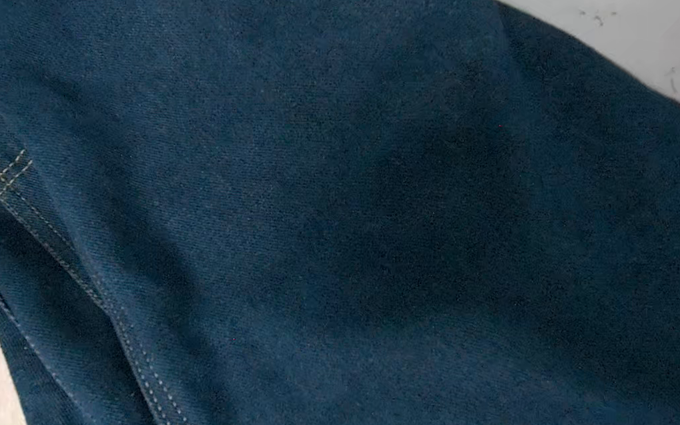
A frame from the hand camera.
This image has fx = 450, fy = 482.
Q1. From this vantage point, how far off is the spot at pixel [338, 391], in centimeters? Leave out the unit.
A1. 15.7

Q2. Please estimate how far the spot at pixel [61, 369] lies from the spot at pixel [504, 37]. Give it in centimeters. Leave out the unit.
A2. 20.9

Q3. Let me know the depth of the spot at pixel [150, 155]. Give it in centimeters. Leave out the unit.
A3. 17.6

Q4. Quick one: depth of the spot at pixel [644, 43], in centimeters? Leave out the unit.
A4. 18.1

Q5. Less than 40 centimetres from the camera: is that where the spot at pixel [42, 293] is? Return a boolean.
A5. true

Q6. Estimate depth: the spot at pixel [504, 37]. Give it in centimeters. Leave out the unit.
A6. 17.1

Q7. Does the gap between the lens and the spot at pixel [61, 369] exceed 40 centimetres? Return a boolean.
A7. false

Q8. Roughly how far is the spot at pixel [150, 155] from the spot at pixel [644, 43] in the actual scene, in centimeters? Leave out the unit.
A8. 19.6

